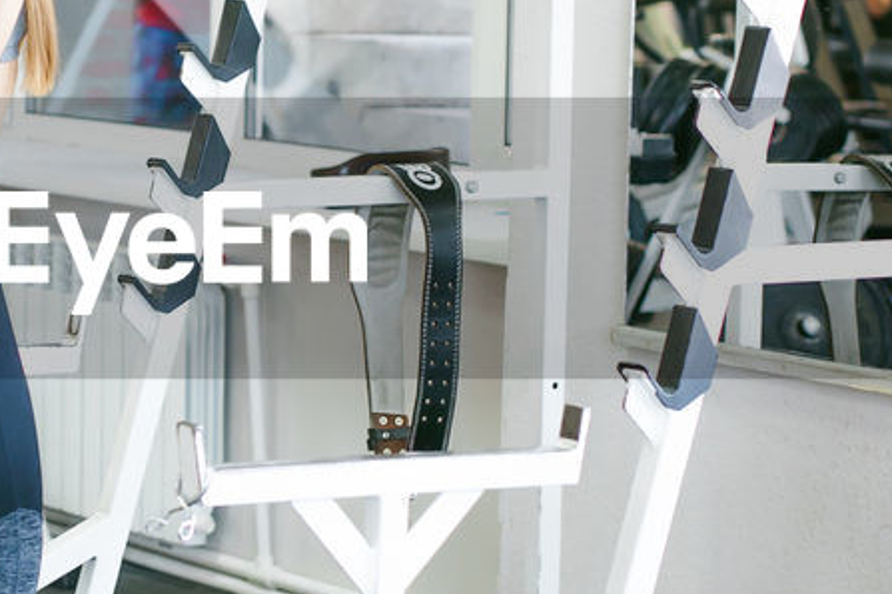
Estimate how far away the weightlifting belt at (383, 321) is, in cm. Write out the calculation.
Endpoints: (381, 151), (441, 454)
Real span ~ 38.9 cm
Apparent span = sqrt((441 - 381)**2 + (454 - 151)**2) = 309 px
Focal length ~ 2580 px
Depth = focal length * real span / apparent span = 2580 * 38.9 / 309 = 324.8 cm
